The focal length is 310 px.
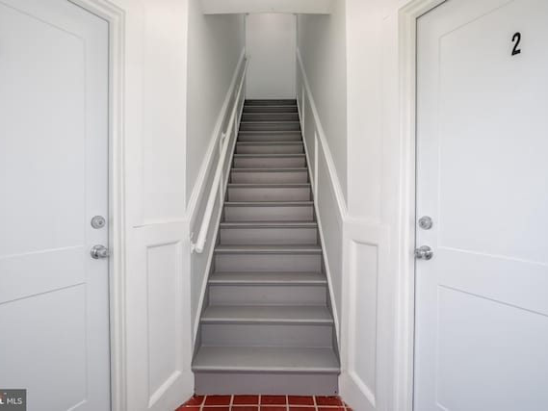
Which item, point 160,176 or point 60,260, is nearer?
point 60,260

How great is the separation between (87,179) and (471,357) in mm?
1739

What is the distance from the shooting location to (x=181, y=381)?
1.69 m

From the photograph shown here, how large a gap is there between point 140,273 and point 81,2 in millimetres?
1186

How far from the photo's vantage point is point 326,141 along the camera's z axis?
89.2 inches

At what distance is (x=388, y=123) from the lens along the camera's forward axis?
143cm

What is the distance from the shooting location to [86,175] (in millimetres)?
1324

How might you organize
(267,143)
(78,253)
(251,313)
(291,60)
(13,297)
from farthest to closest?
(291,60) → (267,143) → (251,313) → (78,253) → (13,297)

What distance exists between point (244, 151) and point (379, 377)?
2653 mm

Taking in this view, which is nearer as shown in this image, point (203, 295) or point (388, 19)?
point (388, 19)

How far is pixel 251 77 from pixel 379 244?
472 centimetres

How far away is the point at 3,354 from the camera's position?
1.09 meters

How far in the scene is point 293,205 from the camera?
277 centimetres

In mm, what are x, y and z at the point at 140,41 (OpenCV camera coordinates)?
(-623, -761, 1426)

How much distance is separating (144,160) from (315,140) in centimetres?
160

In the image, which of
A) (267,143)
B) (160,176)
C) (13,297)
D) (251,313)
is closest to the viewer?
(13,297)

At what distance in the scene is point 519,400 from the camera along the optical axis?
108 centimetres

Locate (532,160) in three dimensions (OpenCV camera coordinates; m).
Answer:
(0.84, -0.15, 1.03)

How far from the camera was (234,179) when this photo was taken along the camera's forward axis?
3.15m

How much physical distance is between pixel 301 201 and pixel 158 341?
1757 millimetres

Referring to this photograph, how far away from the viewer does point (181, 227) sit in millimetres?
1679

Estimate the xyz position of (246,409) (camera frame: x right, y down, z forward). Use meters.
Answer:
(-0.15, 1.09, 1.64)

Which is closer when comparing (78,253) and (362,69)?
(78,253)
